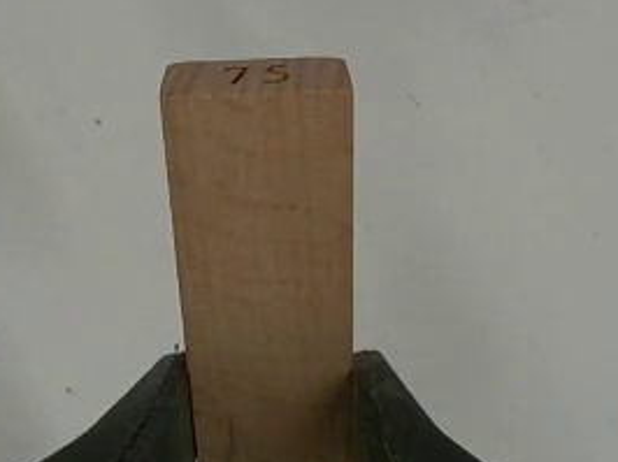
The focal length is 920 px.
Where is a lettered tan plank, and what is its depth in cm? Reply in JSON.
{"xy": [254, 128], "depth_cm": 11.8}
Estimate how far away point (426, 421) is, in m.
0.112
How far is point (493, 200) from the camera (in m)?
0.426
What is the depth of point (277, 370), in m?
0.135
